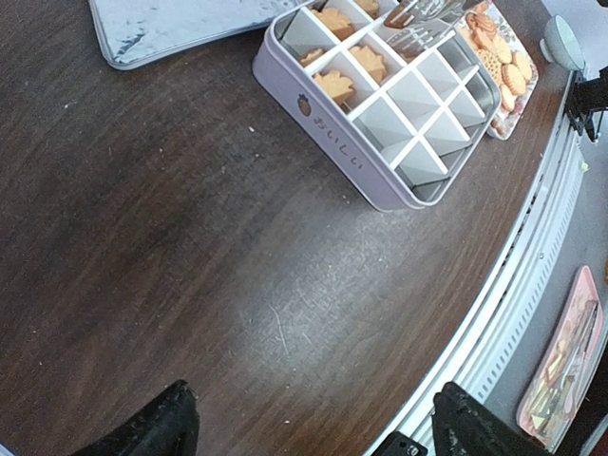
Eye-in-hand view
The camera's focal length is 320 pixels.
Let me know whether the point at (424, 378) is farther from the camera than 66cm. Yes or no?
no
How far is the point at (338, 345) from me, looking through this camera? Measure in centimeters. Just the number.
27
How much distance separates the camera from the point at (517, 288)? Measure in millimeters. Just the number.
358
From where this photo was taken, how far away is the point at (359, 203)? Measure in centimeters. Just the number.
27
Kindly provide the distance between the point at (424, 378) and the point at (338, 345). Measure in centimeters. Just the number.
12
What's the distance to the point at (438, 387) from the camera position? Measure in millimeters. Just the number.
310
